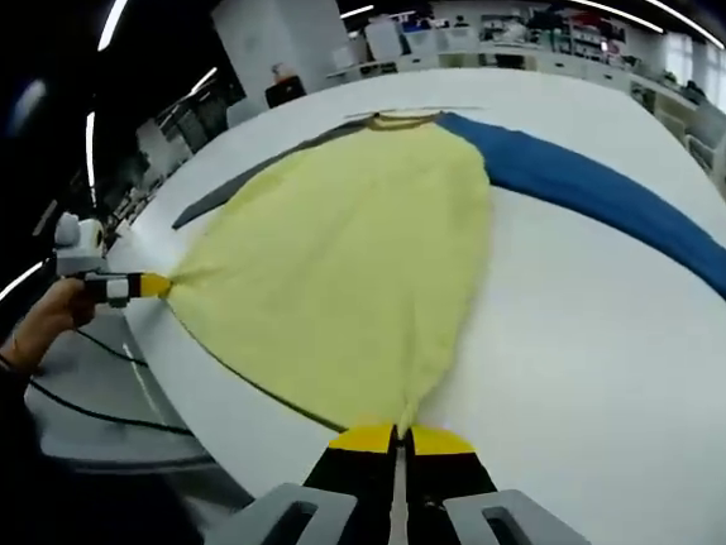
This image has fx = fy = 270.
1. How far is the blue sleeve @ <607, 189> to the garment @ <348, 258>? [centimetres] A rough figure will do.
approx 26 cm
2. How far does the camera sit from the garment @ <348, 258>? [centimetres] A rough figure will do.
Roughly 20 cm.
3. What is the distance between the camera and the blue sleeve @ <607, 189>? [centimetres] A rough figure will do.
Maybe 17 cm.
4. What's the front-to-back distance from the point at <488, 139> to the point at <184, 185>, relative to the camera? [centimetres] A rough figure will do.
The point at <184, 185> is 52 cm farther back.
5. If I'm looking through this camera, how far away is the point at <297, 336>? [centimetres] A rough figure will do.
It's 17 cm away.
